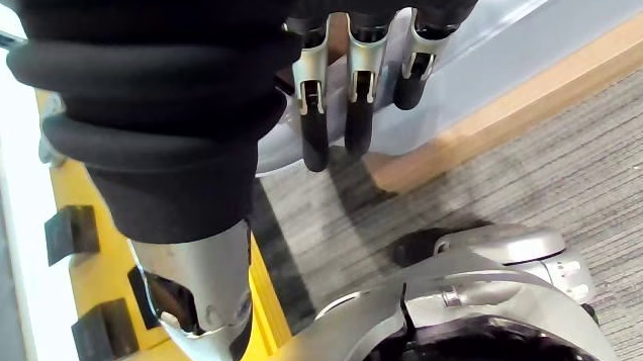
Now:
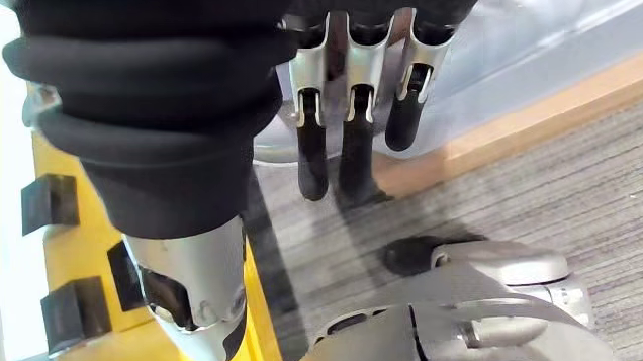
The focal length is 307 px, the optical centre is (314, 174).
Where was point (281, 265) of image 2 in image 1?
[295, 271]
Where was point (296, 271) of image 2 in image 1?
[310, 275]
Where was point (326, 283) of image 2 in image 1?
[340, 285]
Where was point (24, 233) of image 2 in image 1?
[50, 263]
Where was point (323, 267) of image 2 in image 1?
[336, 269]
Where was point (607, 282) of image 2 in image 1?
[619, 256]
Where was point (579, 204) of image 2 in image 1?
[583, 181]
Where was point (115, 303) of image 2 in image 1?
[140, 322]
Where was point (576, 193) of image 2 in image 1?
[579, 170]
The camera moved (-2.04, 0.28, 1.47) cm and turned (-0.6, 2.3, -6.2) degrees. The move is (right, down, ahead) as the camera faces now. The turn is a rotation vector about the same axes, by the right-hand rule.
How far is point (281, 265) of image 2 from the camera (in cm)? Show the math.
Match in image 1: (295, 271)
Lens distortion: small
With the camera's turn undone = (295, 271) rotated by (0.6, -2.3, 6.2) degrees = (272, 265)
Parallax in x = 272 - 281 = -9 px, too small to triangulate
Estimated depth ~ 67.1 cm
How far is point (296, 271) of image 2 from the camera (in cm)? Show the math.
Match in image 1: (310, 275)
Lens distortion: small
With the camera's turn undone = (310, 275) rotated by (0.6, -2.3, 6.2) degrees = (287, 270)
Parallax in x = 287 - 296 = -9 px, too small to triangulate
Estimated depth ~ 65.7 cm
